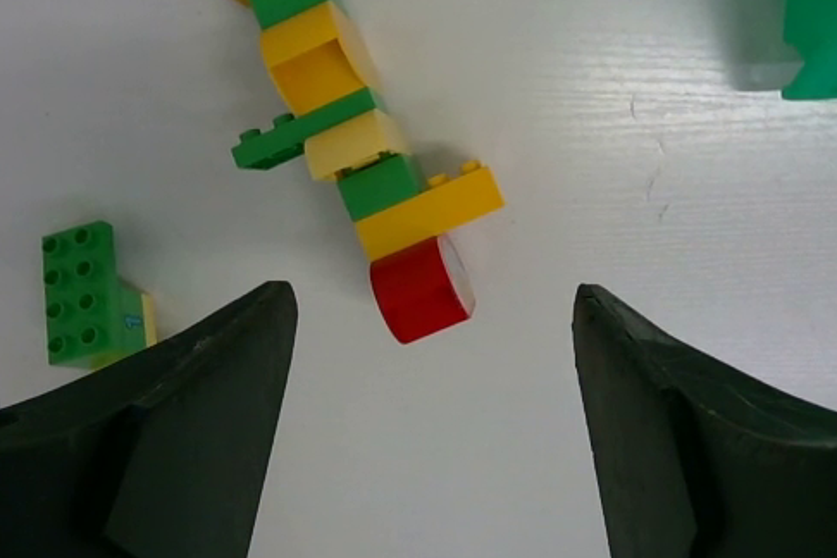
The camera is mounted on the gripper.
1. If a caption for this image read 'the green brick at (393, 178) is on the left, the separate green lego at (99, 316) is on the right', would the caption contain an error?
yes
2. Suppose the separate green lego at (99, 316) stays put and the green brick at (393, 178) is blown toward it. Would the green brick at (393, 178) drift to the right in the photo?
no
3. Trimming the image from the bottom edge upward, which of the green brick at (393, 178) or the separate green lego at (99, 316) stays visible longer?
the green brick
